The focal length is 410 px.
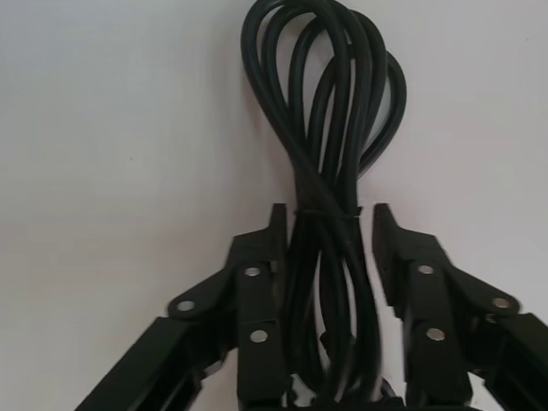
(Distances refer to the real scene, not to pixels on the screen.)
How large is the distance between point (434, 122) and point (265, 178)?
7.7cm

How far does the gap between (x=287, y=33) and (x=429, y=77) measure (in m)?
0.06

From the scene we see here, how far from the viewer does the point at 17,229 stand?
0.17 meters

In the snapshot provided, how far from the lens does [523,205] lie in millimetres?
184

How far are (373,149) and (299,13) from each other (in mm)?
63

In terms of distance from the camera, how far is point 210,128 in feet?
0.57

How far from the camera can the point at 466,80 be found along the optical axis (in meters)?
0.17

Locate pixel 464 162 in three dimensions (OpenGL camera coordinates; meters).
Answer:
(0.085, 0.020, -0.178)

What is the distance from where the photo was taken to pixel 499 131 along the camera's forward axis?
0.18m

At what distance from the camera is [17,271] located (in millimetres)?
167

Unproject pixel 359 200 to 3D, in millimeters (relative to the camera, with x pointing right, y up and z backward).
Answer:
(36, 2, -171)

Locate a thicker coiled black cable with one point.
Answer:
(328, 86)

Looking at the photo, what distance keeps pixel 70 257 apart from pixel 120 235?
0.02 metres

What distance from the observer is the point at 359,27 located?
0.16 metres

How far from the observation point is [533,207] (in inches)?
7.28
